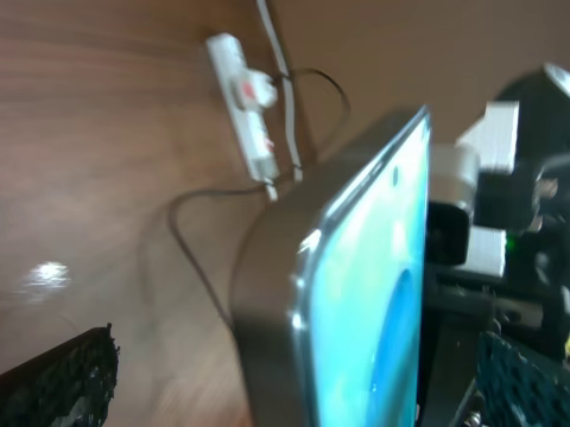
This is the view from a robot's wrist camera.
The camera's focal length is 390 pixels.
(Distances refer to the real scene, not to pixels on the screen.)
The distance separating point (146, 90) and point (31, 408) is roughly 359 millimetres.
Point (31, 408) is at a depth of 69 millimetres.
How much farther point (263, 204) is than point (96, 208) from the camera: 286 millimetres.
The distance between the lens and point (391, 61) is 817 millimetres.
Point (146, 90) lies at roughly 381 millimetres from the camera.
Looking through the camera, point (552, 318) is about 139 millimetres away.
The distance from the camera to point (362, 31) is 813 millimetres.
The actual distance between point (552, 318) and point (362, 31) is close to 802 millimetres.
